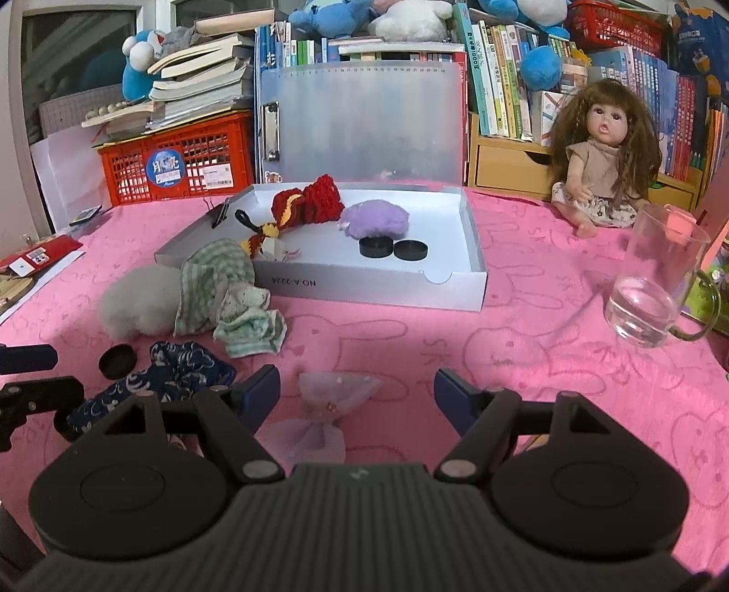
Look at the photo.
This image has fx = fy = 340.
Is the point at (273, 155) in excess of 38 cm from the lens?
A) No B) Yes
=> B)
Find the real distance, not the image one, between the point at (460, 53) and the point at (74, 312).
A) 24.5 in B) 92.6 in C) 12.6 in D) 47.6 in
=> A)
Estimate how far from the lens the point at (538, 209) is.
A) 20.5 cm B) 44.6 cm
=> B)
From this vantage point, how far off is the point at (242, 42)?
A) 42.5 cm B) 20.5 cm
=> A)
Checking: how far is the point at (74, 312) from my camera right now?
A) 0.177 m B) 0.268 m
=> B)
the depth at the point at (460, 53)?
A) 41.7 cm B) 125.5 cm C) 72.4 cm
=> A)
